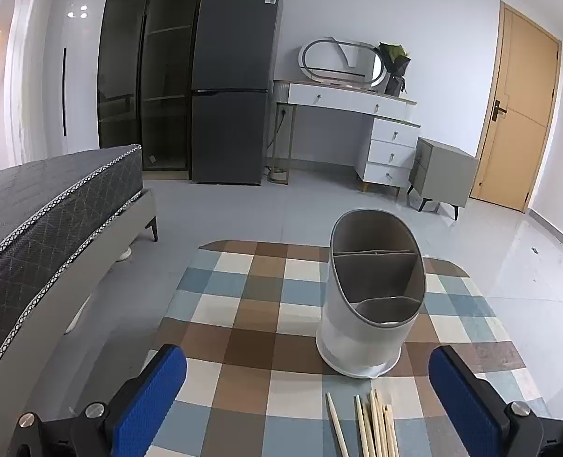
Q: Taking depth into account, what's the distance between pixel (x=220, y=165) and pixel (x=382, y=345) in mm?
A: Roughly 1756 mm
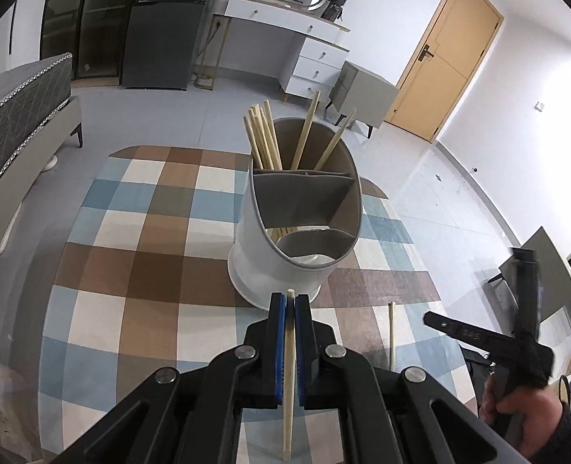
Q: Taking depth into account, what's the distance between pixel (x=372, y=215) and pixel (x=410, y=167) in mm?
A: Roughly 1573 mm
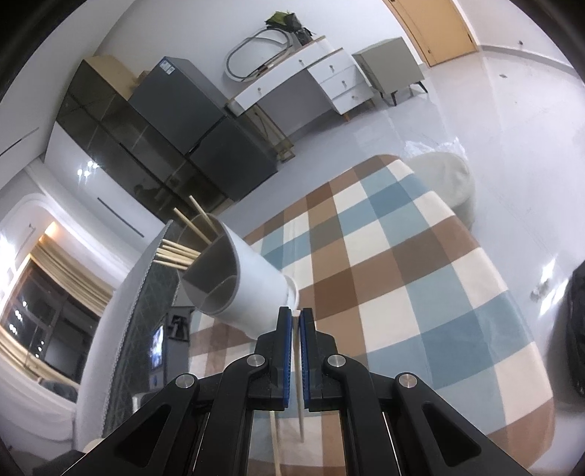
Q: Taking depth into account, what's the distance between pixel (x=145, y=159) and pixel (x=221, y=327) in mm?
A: Roughly 2022 mm
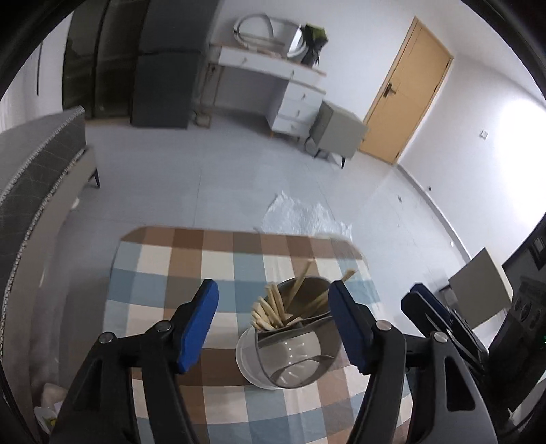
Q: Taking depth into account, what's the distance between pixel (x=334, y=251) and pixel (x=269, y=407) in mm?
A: Roughly 390 mm
